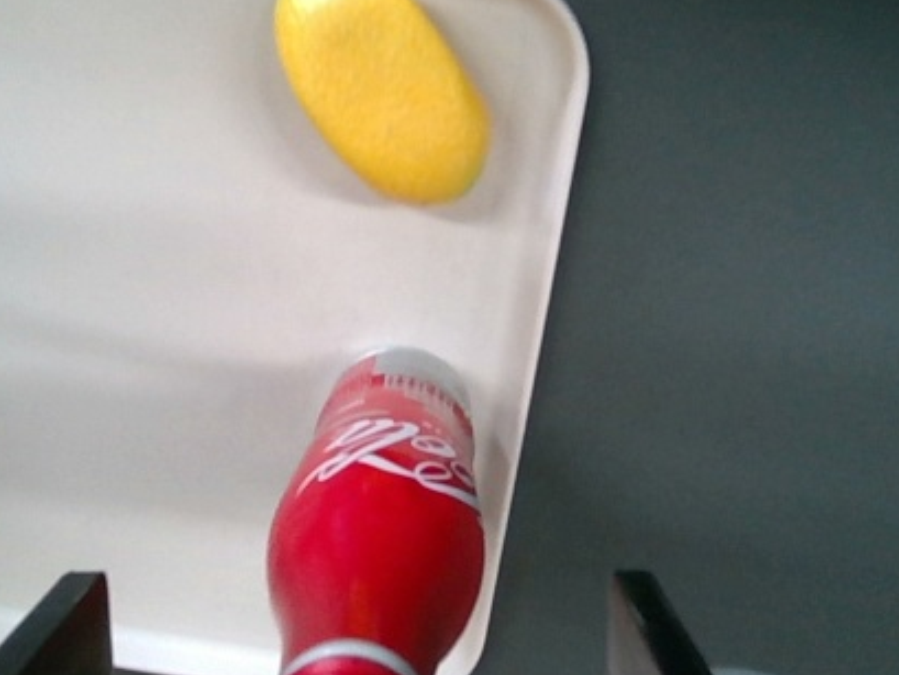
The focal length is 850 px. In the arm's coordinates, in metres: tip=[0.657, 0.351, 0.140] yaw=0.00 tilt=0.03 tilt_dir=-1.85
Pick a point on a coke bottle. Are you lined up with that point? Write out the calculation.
Coke bottle: pixel (376, 559)
Where the gripper would land: (353, 566)
Error right in the picture ~ 0.004 m
Error up in the picture ~ -0.001 m
Picture right, in the arm's axes = (cos(yaw), sin(yaw)) = (cos(0.00), sin(0.00)) = (1.000, 0.000)
Picture up, in the arm's axes = (-sin(yaw), cos(yaw)) = (0.000, 1.000)
Move = error right * picture right + error up * picture up = 0.004 * (1.000, 0.000) + (-0.001) * (0.000, 1.000) = (0.004, -0.001) m
Goal = tip + move = (0.657, 0.351) + (0.004, -0.001) = (0.661, 0.350) m
Length of the move = sqrt(0.004**2 + (-0.001)**2) = 0.004 m
Lined up (within 0.02 m)? 0.004 < 0.02, so yes
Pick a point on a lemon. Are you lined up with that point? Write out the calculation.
Lemon: pixel (381, 78)
Where the gripper would land: (353, 566)
Error right in the picture ~ 0.003 m
Error up in the picture ~ 0.100 m
Picture right, in the arm's axes = (cos(yaw), sin(yaw)) = (cos(0.00), sin(0.00)) = (1.000, 0.000)
Picture up, in the arm's axes = (-sin(yaw), cos(yaw)) = (0.000, 1.000)
Move = error right * picture right + error up * picture up = 0.003 * (1.000, 0.000) + 0.100 * (0.000, 1.000) = (0.003, 0.100) m
Goal = tip + move = (0.657, 0.351) + (0.003, 0.100) = (0.660, 0.451) m
Length of the move = sqrt(0.003**2 + 0.100**2) = 0.100 m
Lined up (within 0.02 m)? 0.100 >= 0.02, so no
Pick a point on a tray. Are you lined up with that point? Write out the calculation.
Tray: pixel (20, 253)
Where the gripper would land: (353, 566)
Error right in the picture ~ -0.127 m
Error up in the picture ~ 0.047 m
Picture right, in the arm's axes = (cos(yaw), sin(yaw)) = (cos(0.00), sin(0.00)) = (1.000, 0.000)
Picture up, in the arm's axes = (-sin(yaw), cos(yaw)) = (0.000, 1.000)
Move = error right * picture right + error up * picture up = -0.127 * (1.000, 0.000) + 0.047 * (0.000, 1.000) = (-0.127, 0.047) m
Goal = tip + move = (0.657, 0.351) + (-0.127, 0.047) = (0.530, 0.398) m
Length of the move = sqrt((-0.127)**2 + 0.047**2) = 0.135 m
Lined up (within 0.02 m)? 0.135 >= 0.02, so no
